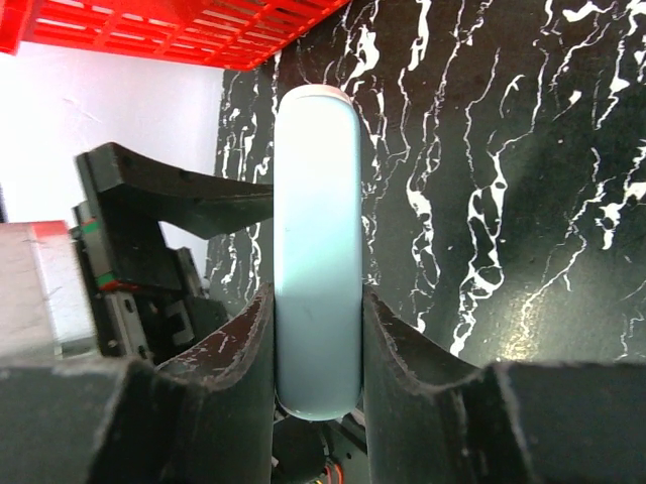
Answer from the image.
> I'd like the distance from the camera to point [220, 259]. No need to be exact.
53 cm
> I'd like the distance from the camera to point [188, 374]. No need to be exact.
7 cm
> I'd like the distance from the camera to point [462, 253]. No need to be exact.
29 cm
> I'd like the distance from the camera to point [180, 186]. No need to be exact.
19 cm
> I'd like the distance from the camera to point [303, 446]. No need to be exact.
37 cm
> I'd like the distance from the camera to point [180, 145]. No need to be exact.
54 cm
